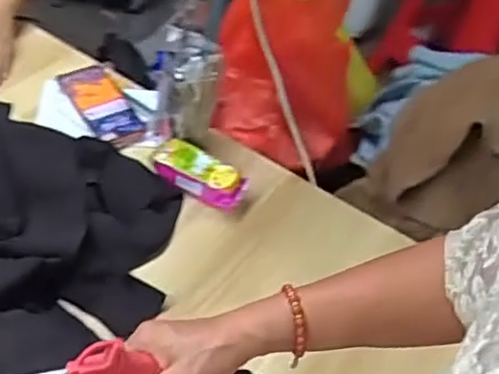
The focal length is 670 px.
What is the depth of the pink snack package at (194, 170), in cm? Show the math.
Endpoints: (156, 150), (242, 198)
True size ≈ 13.6 cm
Apparent size = sqrt((242 - 156)^2 + (198 - 150)^2) = 98 px
Distance = focal length * true size / apparent size = 670 * 13.6 / 98 = 93.0 cm
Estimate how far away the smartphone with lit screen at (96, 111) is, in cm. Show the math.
Endpoints: (76, 69), (130, 145)
True size ≈ 14.1 cm
Apparent size = sqrt((130 - 76)^2 + (145 - 69)^2) = 93 px
Distance = focal length * true size / apparent size = 670 * 14.1 / 93 = 101.6 cm
